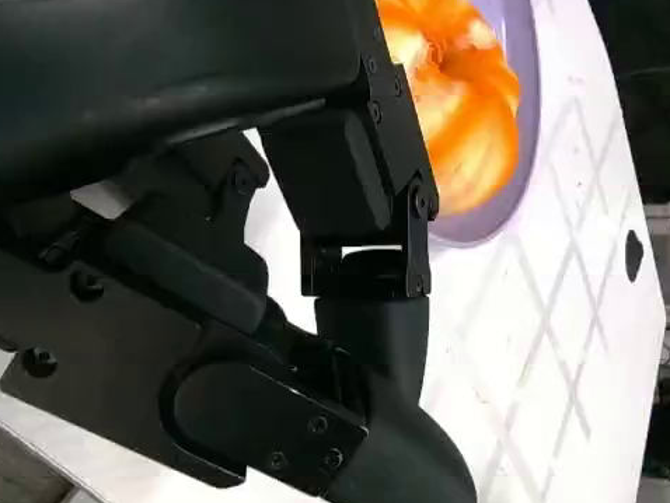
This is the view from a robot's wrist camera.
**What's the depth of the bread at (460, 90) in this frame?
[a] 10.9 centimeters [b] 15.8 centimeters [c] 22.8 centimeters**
c

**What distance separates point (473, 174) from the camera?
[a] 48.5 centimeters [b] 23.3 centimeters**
b

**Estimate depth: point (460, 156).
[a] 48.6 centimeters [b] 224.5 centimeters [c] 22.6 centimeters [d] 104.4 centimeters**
c

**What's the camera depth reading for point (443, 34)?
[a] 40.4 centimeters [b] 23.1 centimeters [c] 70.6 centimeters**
b

